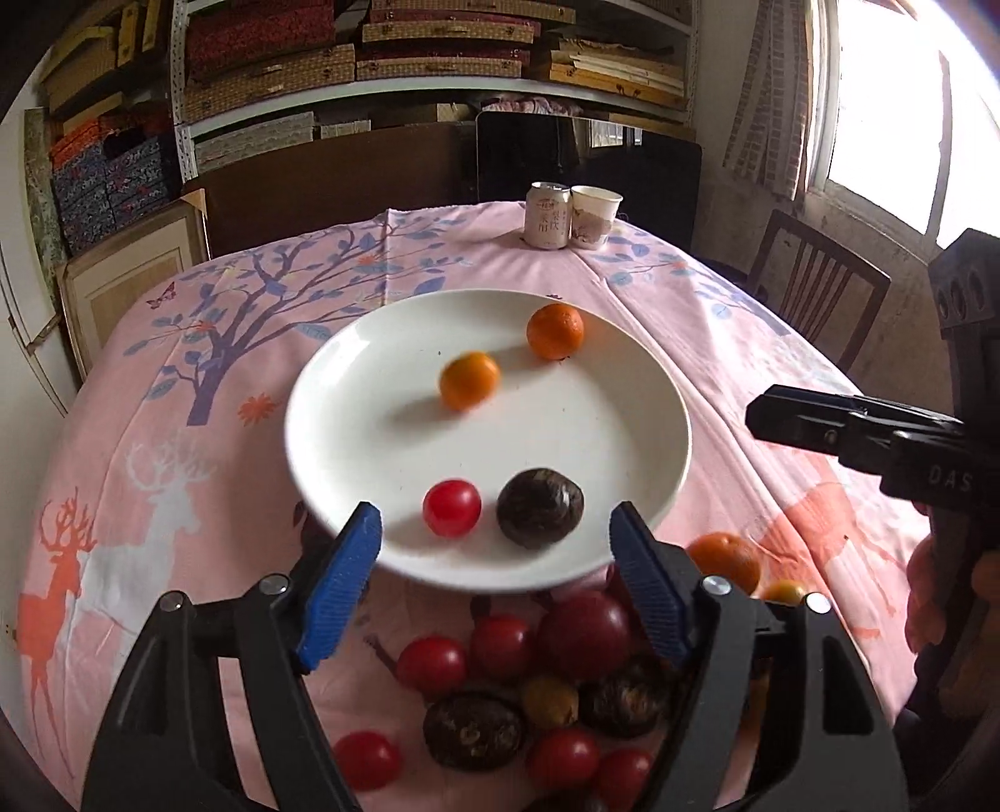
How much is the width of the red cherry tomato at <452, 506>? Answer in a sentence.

The width of the red cherry tomato at <452, 506> is 2.9 cm.

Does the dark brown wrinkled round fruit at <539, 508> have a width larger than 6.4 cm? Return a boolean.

false

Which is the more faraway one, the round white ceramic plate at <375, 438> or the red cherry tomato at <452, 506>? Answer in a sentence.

Of the round white ceramic plate at <375, 438> and the red cherry tomato at <452, 506>, the more remote from the camera is the round white ceramic plate.

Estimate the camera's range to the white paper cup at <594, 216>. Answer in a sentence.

The estimated depth of the white paper cup at <594, 216> from the camera is 47.1 cm.

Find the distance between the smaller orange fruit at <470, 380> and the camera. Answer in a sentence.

Seen from the camera, the smaller orange fruit at <470, 380> lies at a depth of 24.2 cm.

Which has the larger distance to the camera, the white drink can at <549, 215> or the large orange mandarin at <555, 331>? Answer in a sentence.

Seen from the camera, of the white drink can at <549, 215> and the large orange mandarin at <555, 331> the further one is the white drink can.

